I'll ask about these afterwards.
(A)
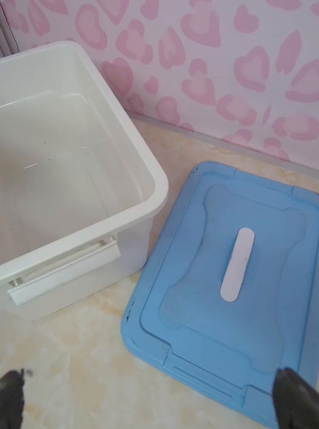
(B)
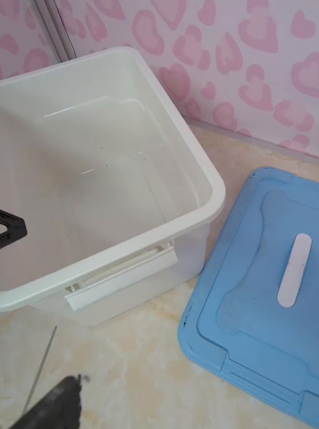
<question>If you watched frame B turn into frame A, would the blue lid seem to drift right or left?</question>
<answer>left</answer>
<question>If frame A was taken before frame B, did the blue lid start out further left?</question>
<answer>yes</answer>
